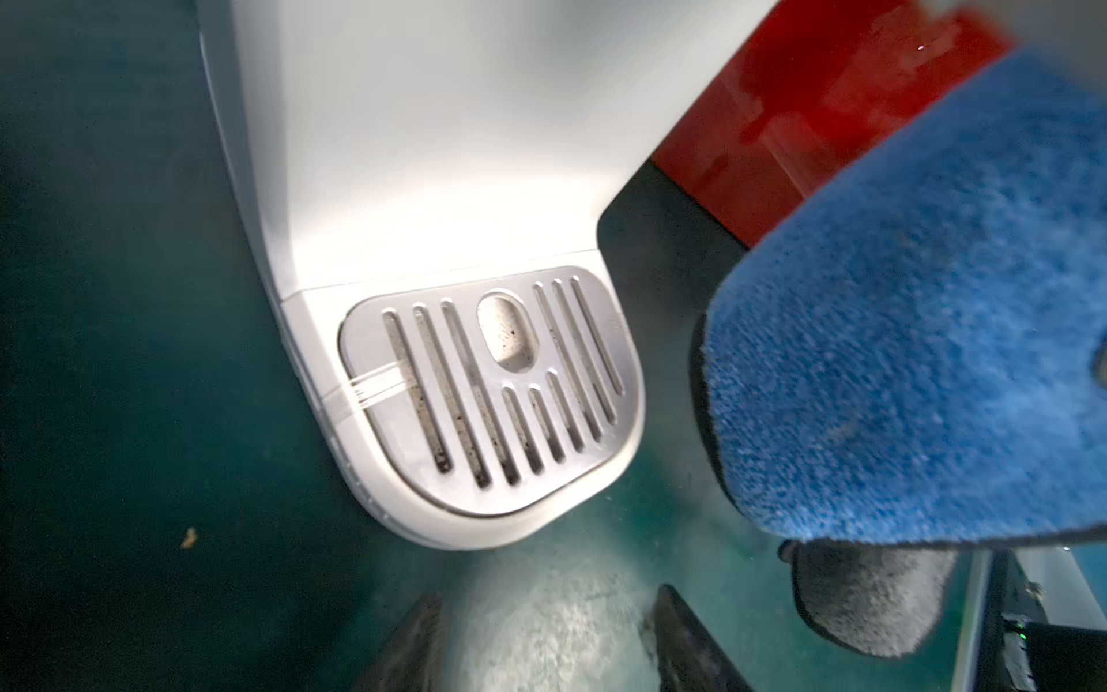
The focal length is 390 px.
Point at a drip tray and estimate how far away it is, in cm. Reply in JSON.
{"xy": [493, 373], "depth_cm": 12.0}
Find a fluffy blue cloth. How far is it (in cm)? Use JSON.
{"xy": [986, 191], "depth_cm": 6.8}
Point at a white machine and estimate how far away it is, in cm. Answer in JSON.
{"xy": [440, 135], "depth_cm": 8.8}
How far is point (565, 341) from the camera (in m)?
0.14
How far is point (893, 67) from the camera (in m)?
0.16
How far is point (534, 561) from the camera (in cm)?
12.9
